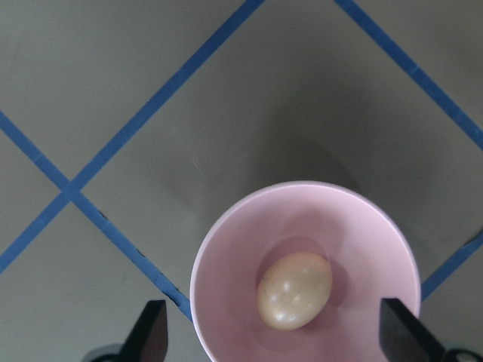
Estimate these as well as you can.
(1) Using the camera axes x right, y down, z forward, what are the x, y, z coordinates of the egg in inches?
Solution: (1.3, 2.8, 8.9)
